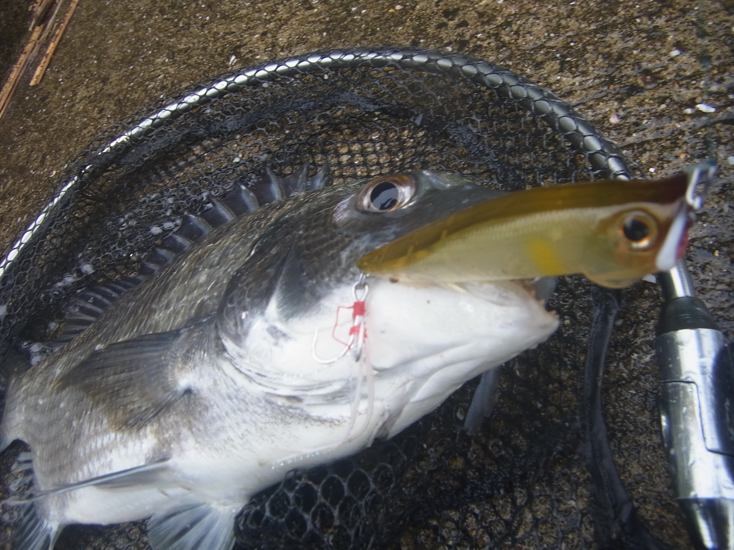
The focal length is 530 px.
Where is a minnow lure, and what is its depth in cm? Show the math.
Position in the image: (547, 235)
Opposite edges: (360, 262), (688, 218)
Size in pixels = sqrt((688 - 360)^2 + (262 - 218)^2) = 331 px
Actual size: about 6.2 cm
Distance from the camera = focal length * actual size / size in pixels = 530 * 6.2 / 331 = 9.9 cm
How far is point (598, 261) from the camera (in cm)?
9.6
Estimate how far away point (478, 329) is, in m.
0.13
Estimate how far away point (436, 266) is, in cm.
11.6
